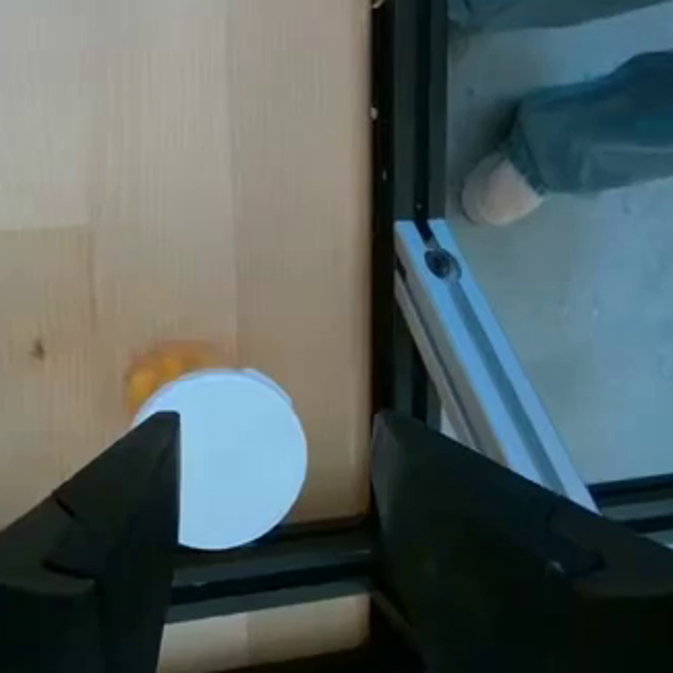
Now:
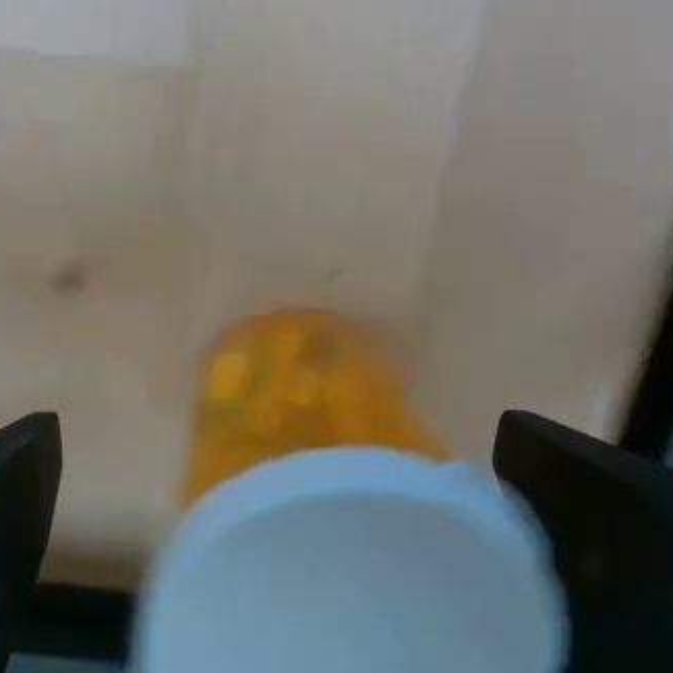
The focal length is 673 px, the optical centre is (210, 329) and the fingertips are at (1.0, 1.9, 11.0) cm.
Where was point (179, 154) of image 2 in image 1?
[92, 272]
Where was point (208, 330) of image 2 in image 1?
[123, 365]
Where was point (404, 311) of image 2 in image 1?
[231, 331]
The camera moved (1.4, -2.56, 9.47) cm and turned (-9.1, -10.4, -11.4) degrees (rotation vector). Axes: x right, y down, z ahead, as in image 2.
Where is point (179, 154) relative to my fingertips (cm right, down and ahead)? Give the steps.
Same point in image 1: (92, 272)
Lens distortion: small
Corrected for the turn = (92, 272) rotated by (9.1, 10.4, 11.4) degrees = (238, 153)
Parallax in x = 238 - 179 = 59 px
Pixels from centre = 238 - 210 = 28 px
Depth = (focal length * move right - pixels from centre * move ahead) / parallax = (673 * 1.4 - 28 * 9.47) / 59 = (942.2 - 265.16) / 59 = 677.04 / 59 = 11.5 cm
Right of the camera = (x - centre x) * depth / focal length = (179 - 210) * 11.5 / 673 = -0.5 cm
Down from the camera = (y - centre y) * depth / focal length = (154 - 329) * 11.5 / 673 = -3.0 cm
Offset = (right, down, depth) - fingertips = (-0.5, -3.0, 11.5) - (1.0, 1.9, 11.0) = (-1.5, -4.9, 0.5) cm
Would closing now pinch that exact spot? no
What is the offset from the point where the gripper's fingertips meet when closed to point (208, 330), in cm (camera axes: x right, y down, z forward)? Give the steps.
Same point in image 1: (123, 365)
Lens distortion: small
Corrected for the turn = (123, 365) rotated by (9.1, 10.4, 11.4) degrees = (250, 253)
Parallax in y = 253 - 330 = -77 px
Pixels from centre = 253 - 329 = -76 px
Depth = (focal length * move down - pixels from centre * move ahead) / parallax = (673 * (-2.56) - (-76) * 9.47) / (-77) = (-1722.88 - (-719.72)) / (-77) = -1003.16 / (-77) = 13.0 cm
Right of the camera = (x - centre x) * depth / focal length = (208 - 210) * 13.0 / 673 = 0.0 cm
Down from the camera = (y - centre y) * depth / focal length = (330 - 329) * 13.0 / 673 = 0.0 cm
Offset = (right, down, depth) - fingertips = (0.0, 0.0, 13.0) - (1.0, 1.9, 11.0) = (-1.0, -1.9, 2.0) cm
Would closing now pinch that exact spot? no
